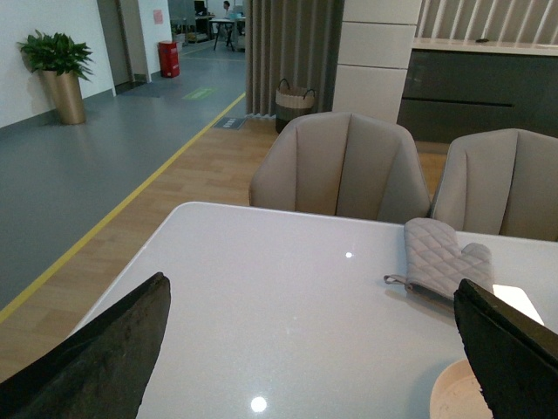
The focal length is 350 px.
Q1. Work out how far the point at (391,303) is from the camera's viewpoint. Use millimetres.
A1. It's about 576 millimetres away.

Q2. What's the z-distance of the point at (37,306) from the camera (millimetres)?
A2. It's about 1437 millimetres away.

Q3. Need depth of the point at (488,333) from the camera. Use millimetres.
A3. I'd estimate 85 millimetres.

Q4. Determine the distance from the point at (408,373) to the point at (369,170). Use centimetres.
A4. About 52.7 centimetres apart.

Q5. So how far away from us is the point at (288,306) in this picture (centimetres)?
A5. It's roughly 56.6 centimetres from the lens.

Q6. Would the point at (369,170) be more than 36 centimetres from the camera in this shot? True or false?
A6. true

